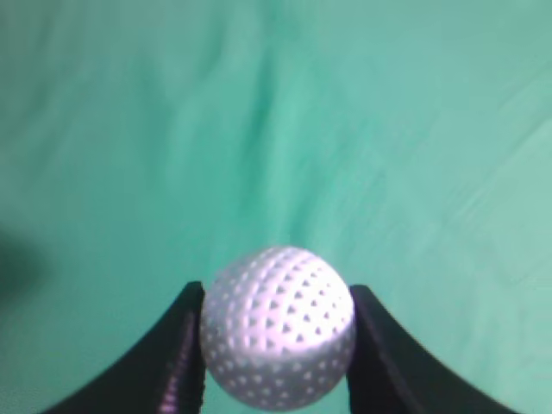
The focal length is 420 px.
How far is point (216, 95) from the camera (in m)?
0.283
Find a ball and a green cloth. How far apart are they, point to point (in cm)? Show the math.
Ball: at (277, 323), depth ≈ 9.2 cm
Green cloth: at (183, 135), depth ≈ 27.9 cm
Offset in the image plane ≈ 9.0 cm
Depth offset = 27.9 - 9.2 = 18.7 cm
Total distance = √(offset in the image plane² + depth offset²) = √(9.0² + 18.7²) = 20.8 cm
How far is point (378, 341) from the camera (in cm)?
8.6
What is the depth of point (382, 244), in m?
0.276
